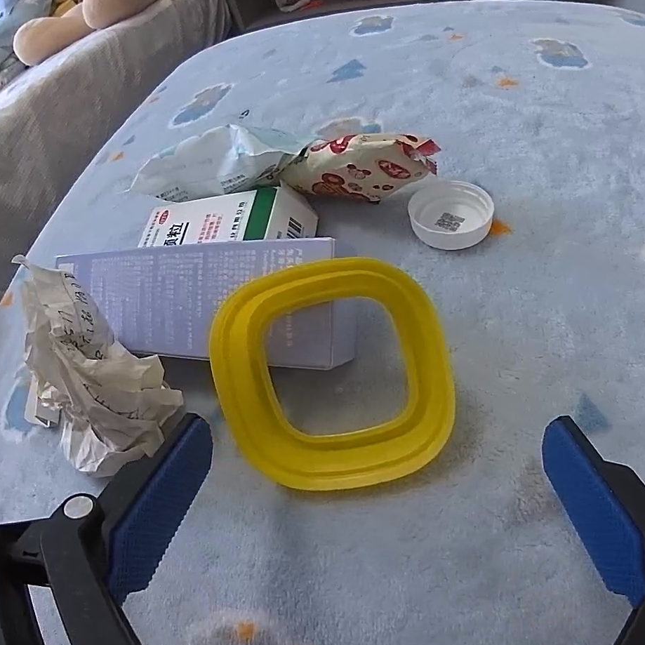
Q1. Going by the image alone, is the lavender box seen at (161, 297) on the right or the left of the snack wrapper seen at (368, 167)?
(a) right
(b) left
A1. b

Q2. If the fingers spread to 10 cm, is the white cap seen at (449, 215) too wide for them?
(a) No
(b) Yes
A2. a

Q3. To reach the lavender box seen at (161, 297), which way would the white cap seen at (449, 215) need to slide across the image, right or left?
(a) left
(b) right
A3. a

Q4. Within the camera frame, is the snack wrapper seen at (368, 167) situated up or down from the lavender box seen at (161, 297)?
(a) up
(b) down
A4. a

